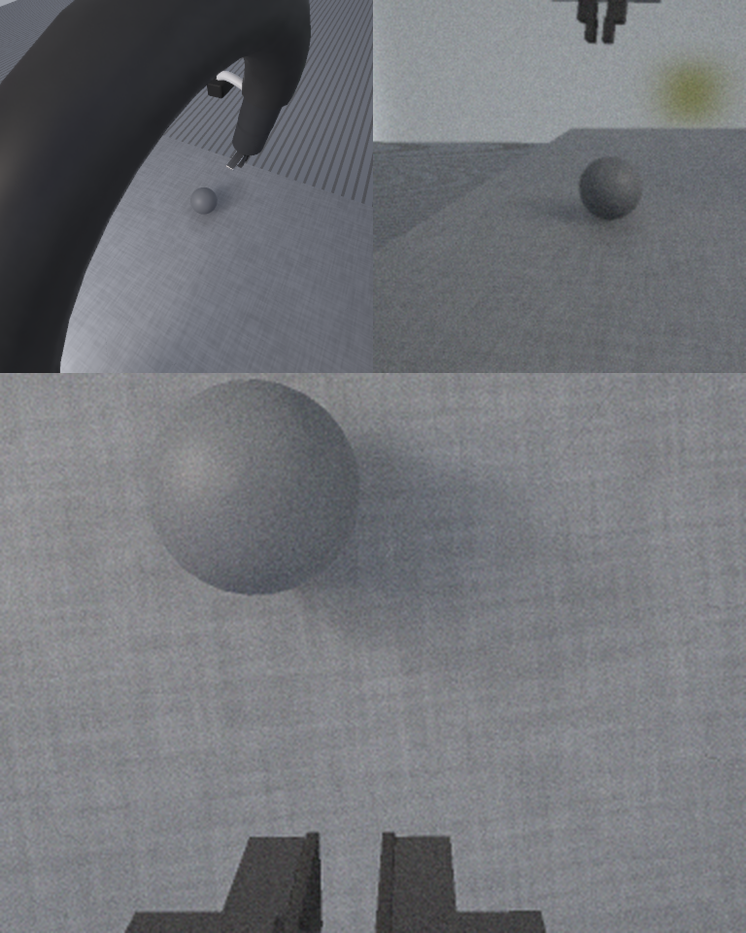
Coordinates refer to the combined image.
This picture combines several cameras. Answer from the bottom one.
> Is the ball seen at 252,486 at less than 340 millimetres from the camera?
Yes.
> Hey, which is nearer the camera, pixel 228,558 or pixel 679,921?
Pixel 228,558.
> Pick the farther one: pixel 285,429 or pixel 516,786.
Pixel 516,786.
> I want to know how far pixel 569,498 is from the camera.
320 millimetres.
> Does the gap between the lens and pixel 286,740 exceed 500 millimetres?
No.
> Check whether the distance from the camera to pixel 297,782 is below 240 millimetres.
No.
